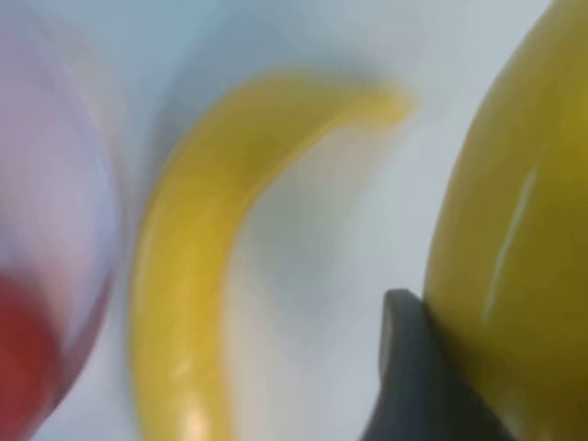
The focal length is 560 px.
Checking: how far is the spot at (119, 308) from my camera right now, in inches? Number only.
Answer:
9.2
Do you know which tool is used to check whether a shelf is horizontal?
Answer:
A spirit level
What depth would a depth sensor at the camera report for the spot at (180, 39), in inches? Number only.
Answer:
8.8
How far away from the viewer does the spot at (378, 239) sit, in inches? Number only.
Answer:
8.7
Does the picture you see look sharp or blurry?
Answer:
Blurry
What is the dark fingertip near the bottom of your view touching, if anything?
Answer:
A smooth yellow object
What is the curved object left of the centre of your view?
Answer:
A banana
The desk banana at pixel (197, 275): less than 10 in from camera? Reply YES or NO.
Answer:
YES
